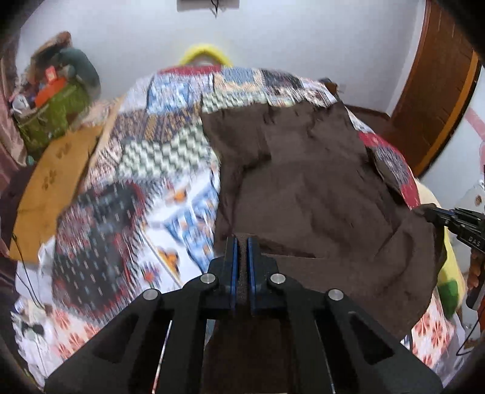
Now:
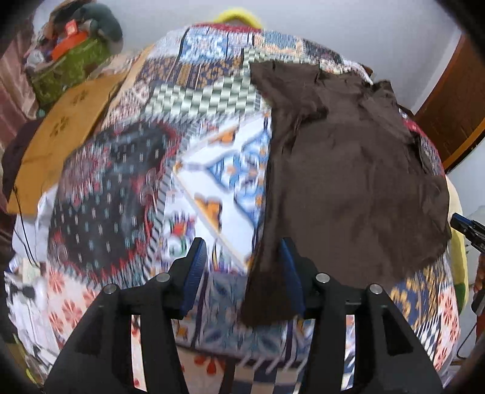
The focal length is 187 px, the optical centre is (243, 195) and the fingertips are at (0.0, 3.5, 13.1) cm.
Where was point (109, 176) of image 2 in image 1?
[94, 235]
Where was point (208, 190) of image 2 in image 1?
[167, 244]
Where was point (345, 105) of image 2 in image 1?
[293, 139]
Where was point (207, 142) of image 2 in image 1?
[165, 201]
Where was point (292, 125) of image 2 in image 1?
[234, 176]
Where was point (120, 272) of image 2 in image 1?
[111, 310]
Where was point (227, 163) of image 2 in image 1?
[180, 219]
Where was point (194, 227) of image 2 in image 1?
[158, 274]
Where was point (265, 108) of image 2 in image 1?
[214, 160]
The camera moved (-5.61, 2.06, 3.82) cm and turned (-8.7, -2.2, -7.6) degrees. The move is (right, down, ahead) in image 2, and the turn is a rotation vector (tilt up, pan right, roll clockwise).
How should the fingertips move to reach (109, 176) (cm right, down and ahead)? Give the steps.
Same point in image 1: (94, 235)
Lens distortion: too large to triangulate
Estimated depth ≈ 18.8 cm
Right of the camera ≈ -16.8 cm
Down from the camera ≈ -2.4 cm
From the fingertips = (right, down, depth) − fingertips = (-16.8, -2.4, 18.8) − (0.0, 3.5, 13.1) = (-16.8, -5.9, 5.7) cm
Between the fingers? no
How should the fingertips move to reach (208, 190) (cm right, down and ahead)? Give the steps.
Same point in image 1: (167, 244)
Lens distortion: too large to triangulate
Estimated depth ≈ 18.6 cm
Right of the camera = (x − centre x) × depth / focal length = (208 − 243) × 18.6 / 187 = -3.5 cm
Down from the camera = (y − centre y) × depth / focal length = (190 − 195) × 18.6 / 187 = -0.5 cm
From the fingertips = (right, down, depth) − fingertips = (-3.5, -0.5, 18.6) − (0.0, 3.5, 13.1) = (-3.5, -4.0, 5.5) cm
Between the fingers? no
